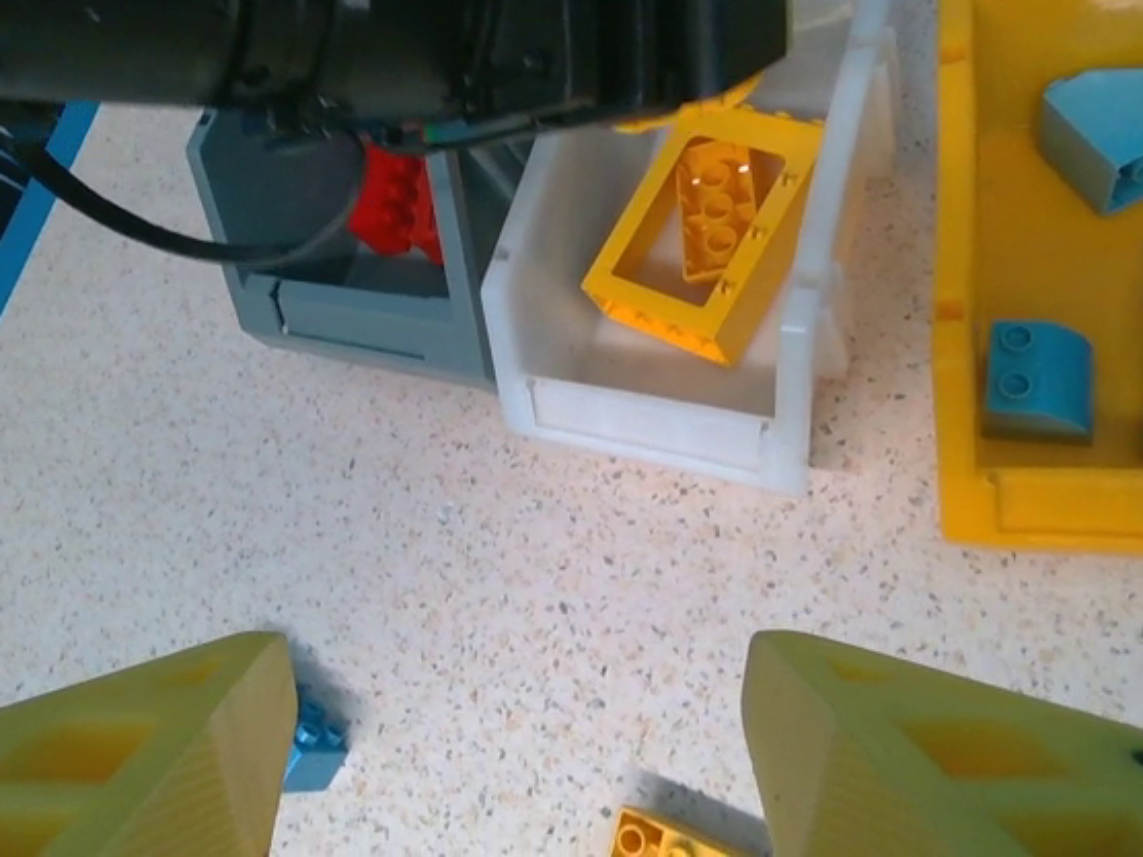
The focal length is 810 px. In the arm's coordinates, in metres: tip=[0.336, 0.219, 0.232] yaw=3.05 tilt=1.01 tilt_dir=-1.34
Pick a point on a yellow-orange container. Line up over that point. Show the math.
Yellow-orange container: at (1024, 251)
Spot straight below the gripper: (812, 739)
Error right in the image ≈ 0.103 m
Error up in the image ≈ 0.159 m
Image right, in the arm's axes = (cos(yaw), sin(yaw)) = (cos(3.05), sin(3.05)) = (-0.996, 0.091)
Image up, in the arm's axes = (-sin(yaw), cos(yaw)) = (-0.091, -0.996)
Move = error right * image right + error up * image up = 0.103 * (-0.996, 0.091) + 0.159 * (-0.091, -0.996) = (-0.117, -0.149) m
Goal = tip + move = (0.336, 0.219) + (-0.117, -0.149) = (0.219, 0.070) m
Length of the move = sqrt((-0.117)^2 + (-0.149)^2) = 0.189 m
Lined up already (within 0.02 m)? 0.189 >= 0.02, so no
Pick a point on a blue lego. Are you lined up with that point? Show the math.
Blue lego: at (1039, 368)
Spot straight below the gripper: (812, 739)
Error right in the image ≈ 0.090 m
Error up in the image ≈ 0.103 m
Image right, in the arm's axes = (cos(yaw), sin(yaw)) = (cos(3.05), sin(3.05)) = (-0.996, 0.091)
Image up, in the arm's axes = (-sin(yaw), cos(yaw)) = (-0.091, -0.996)
Move = error right * image right + error up * image up = 0.090 * (-0.996, 0.091) + 0.103 * (-0.091, -0.996) = (-0.099, -0.094) m
Goal = tip + move = (0.336, 0.219) + (-0.099, -0.094) = (0.237, 0.125) m
Length of the move = sqrt((-0.099)^2 + (-0.094)^2) = 0.137 m
Lined up (within 0.02 m)? 0.137 >= 0.02, so no
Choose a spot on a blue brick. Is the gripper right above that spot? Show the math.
Blue brick: at (317, 755)
Spot straight below the gripper: (812, 739)
Error right in the image ≈ -0.193 m
Error up in the image ≈ -0.002 m
Image right, in the arm's axes = (cos(yaw), sin(yaw)) = (cos(3.05), sin(3.05)) = (-0.996, 0.091)
Image up, in the arm's axes = (-sin(yaw), cos(yaw)) = (-0.091, -0.996)
Move = error right * image right + error up * image up = -0.193 * (-0.996, 0.091) + (-0.002) * (-0.091, -0.996) = (0.192, -0.016) m
Goal = tip + move = (0.336, 0.219) + (0.192, -0.016) = (0.528, 0.203) m
Length of the move = sqrt(0.192^2 + (-0.016)^2) = 0.193 m
Lined up (within 0.02 m)? 0.193 >= 0.02, so no
